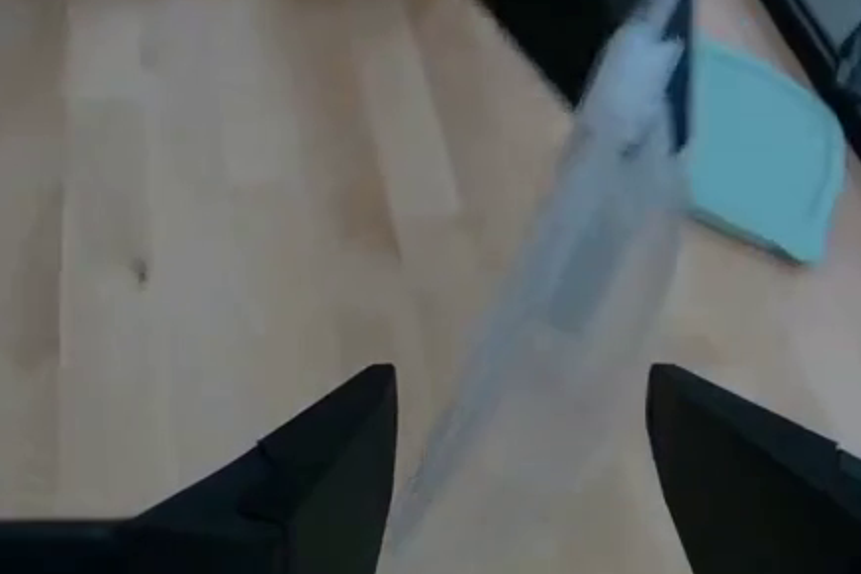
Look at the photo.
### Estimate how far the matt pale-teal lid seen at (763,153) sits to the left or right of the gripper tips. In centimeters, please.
20.1 to the right

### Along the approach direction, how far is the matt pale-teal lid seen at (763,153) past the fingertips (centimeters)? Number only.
36.0

